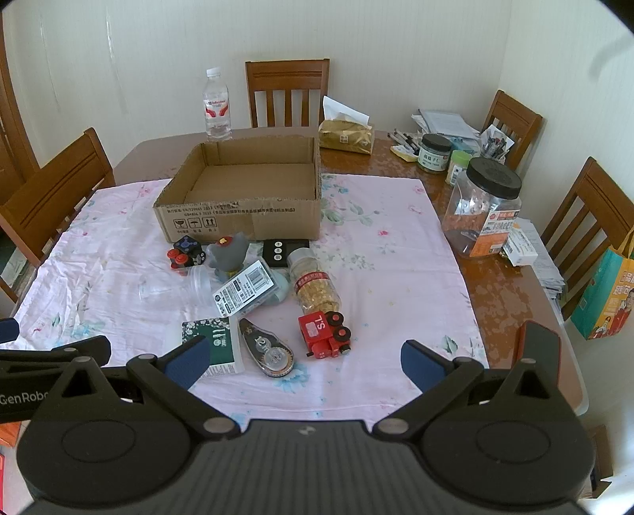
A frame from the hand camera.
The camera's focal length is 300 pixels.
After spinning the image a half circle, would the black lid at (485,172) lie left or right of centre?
Left.
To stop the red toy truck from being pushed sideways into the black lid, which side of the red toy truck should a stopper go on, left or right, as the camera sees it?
Right.
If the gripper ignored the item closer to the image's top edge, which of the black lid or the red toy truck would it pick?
The red toy truck.
